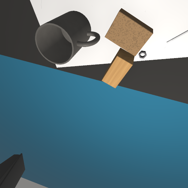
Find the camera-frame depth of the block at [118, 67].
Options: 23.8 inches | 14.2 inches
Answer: 14.2 inches
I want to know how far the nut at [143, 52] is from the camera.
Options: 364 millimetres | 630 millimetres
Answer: 364 millimetres
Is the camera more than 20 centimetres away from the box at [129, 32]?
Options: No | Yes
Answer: Yes
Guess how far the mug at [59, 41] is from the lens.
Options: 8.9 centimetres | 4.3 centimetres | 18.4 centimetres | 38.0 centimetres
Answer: 38.0 centimetres
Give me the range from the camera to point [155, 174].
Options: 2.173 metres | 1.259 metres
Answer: 2.173 metres
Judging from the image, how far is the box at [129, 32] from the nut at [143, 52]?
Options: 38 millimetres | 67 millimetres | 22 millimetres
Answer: 67 millimetres
